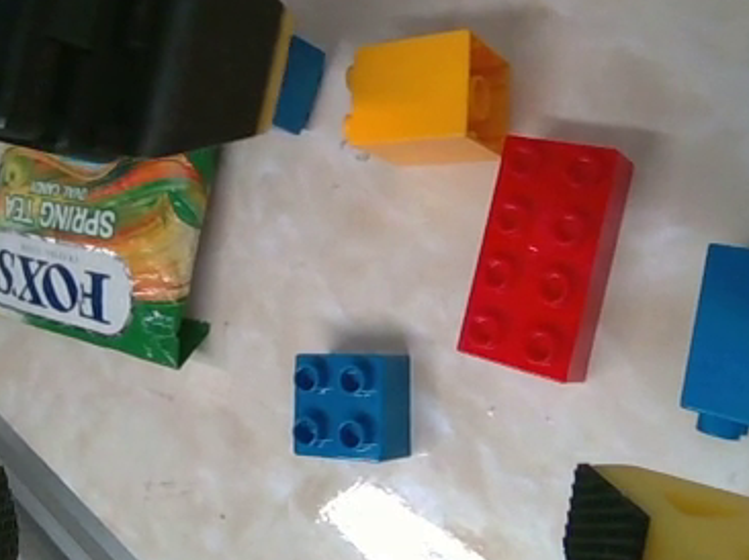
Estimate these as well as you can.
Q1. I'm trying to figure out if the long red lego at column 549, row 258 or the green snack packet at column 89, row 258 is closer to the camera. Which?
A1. long red lego

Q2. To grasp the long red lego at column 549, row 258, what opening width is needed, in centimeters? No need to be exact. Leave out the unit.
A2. 3

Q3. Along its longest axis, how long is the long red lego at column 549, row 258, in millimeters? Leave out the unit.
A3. 62

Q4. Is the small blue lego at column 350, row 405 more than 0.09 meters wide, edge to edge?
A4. No.

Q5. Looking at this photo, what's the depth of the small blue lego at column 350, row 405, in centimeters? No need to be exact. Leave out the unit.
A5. 24

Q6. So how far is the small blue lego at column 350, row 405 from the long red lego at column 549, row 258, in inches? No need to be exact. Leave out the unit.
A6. 3

